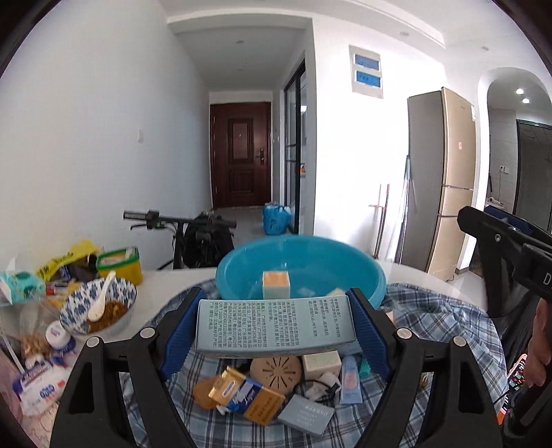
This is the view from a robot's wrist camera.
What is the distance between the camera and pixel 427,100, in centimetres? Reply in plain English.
The distance between the lens and pixel 427,100 is 117.2 centimetres.

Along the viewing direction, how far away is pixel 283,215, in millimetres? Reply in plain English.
Pixel 283,215 appears at a camera distance of 2883 millimetres.

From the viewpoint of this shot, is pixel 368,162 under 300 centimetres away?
yes

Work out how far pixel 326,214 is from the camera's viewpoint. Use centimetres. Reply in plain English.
Pixel 326,214 is at a depth of 172.9 centimetres.

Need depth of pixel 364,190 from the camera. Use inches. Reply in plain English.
The estimated depth of pixel 364,190 from the camera is 66.5 inches.

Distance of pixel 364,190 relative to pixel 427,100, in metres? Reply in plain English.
The estimated distance from pixel 364,190 to pixel 427,100 is 1.050 metres.

